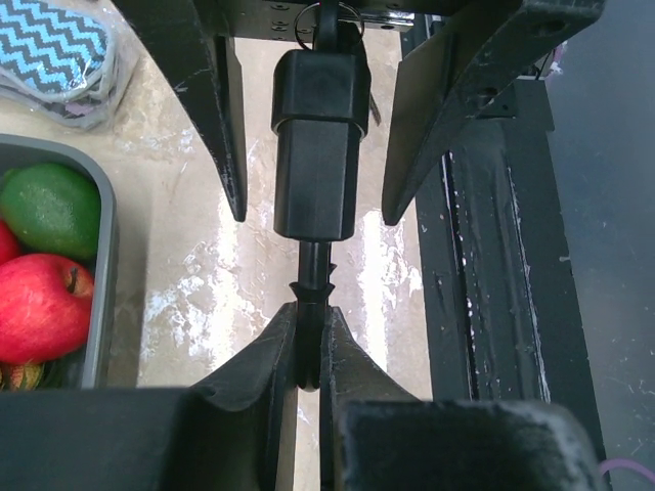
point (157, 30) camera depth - 0.101 meters
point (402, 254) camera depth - 0.382 meters
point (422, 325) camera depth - 0.366 meters
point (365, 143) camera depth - 0.410 meters
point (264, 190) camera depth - 0.383 meters
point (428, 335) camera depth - 0.368 meters
